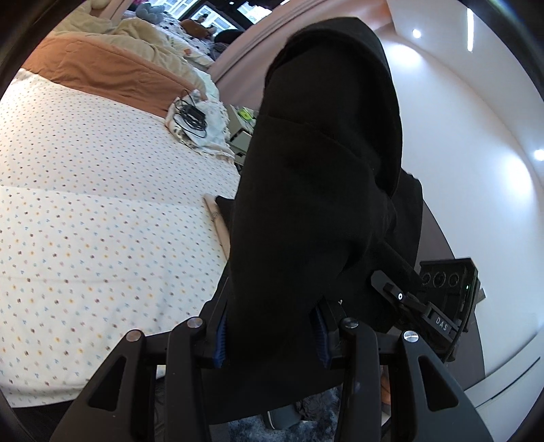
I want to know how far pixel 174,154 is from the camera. Depth: 669 millimetres.
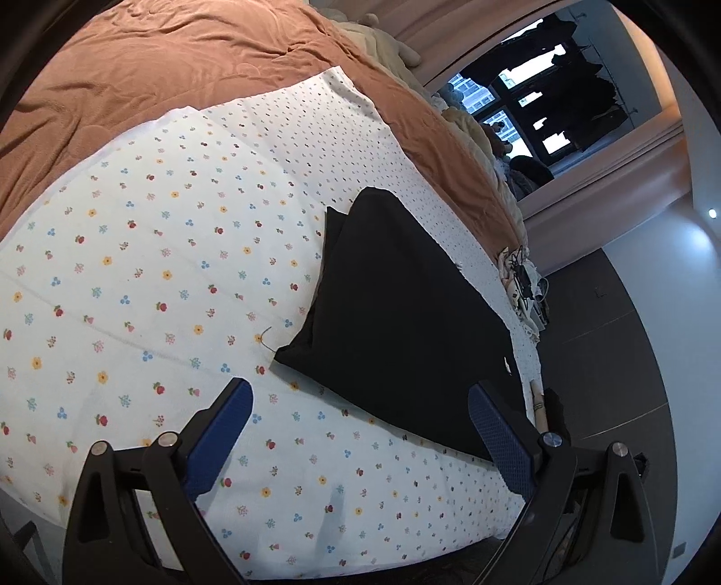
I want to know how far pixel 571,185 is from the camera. Depth: 1270 millimetres.
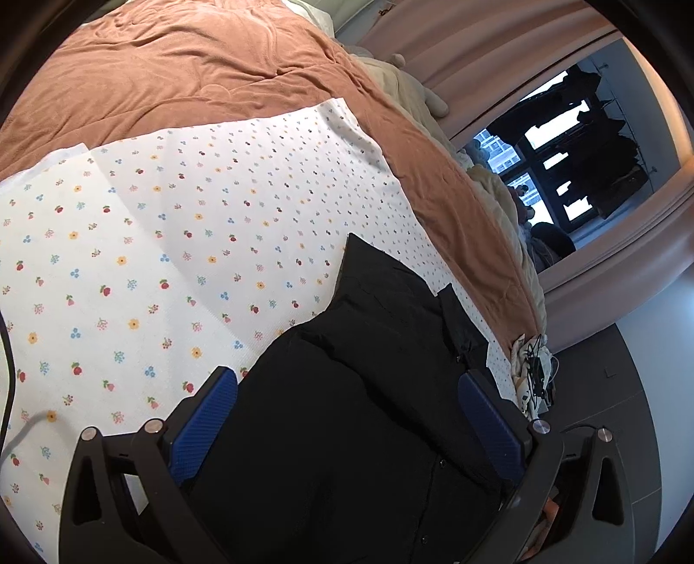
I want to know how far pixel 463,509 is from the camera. Depth: 251 millimetres.
